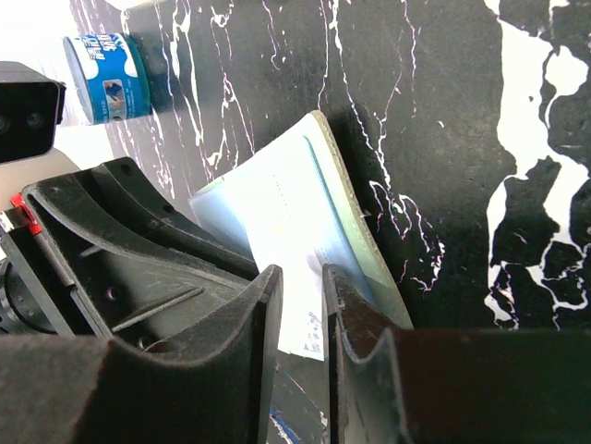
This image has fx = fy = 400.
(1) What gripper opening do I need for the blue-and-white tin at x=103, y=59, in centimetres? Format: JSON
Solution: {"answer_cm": 4.7}
